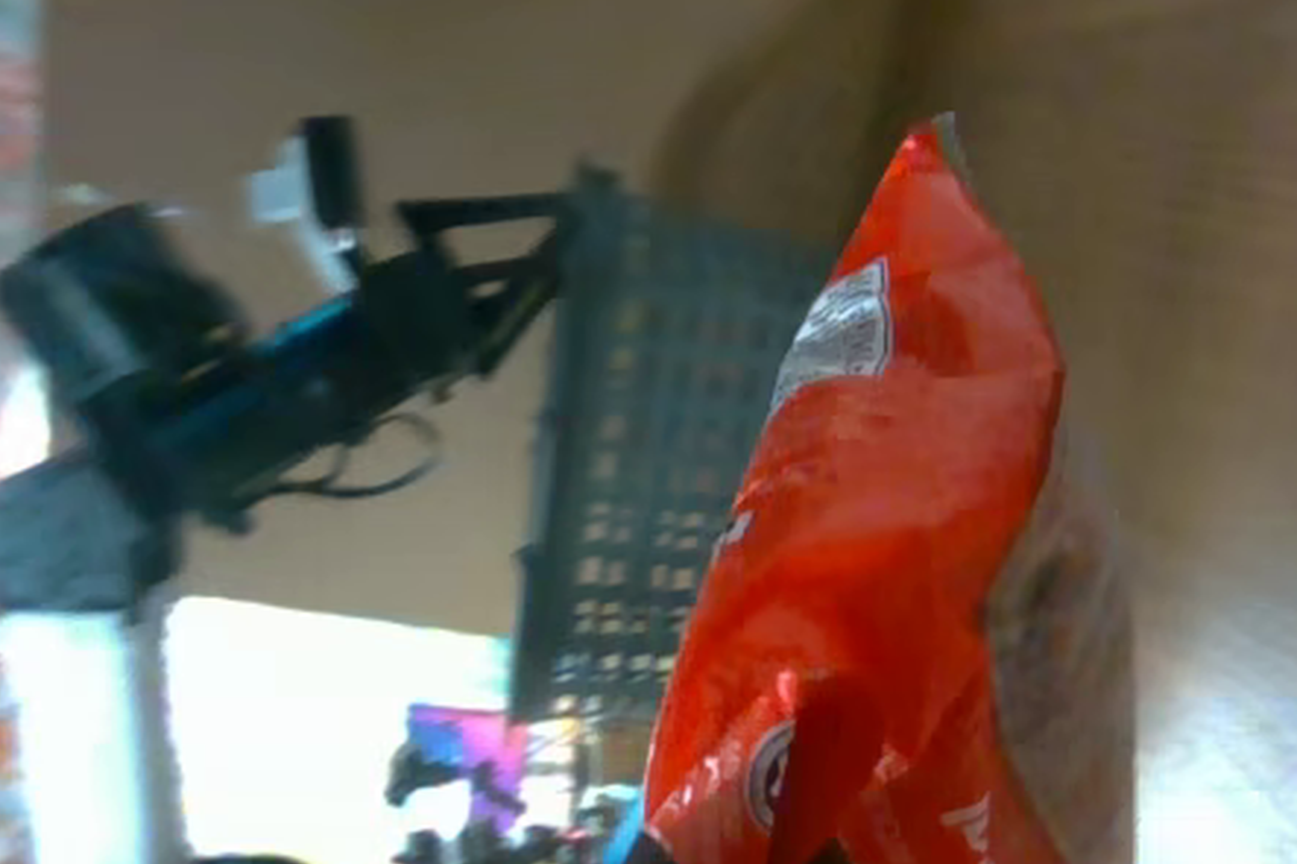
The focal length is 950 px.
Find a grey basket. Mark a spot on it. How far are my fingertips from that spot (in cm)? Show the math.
Where the fingertips would meet: at (733, 820), depth ≈ 9.5 cm
Grey basket: at (689, 288), depth ≈ 62.5 cm
Forward = object depth − fingertip depth = 62.5 − 9.5 = 53.0 cm
Right of the fingertips ≈ -3.0 cm
Down from the fingertips ≈ -15.5 cm
Total distance = √(forward² + right² + down²) = √(53.0² + (-3.0)² + (-15.5)²) = 55.3 cm
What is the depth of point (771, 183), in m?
1.010
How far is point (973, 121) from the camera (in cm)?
70.6
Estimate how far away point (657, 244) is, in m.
0.620
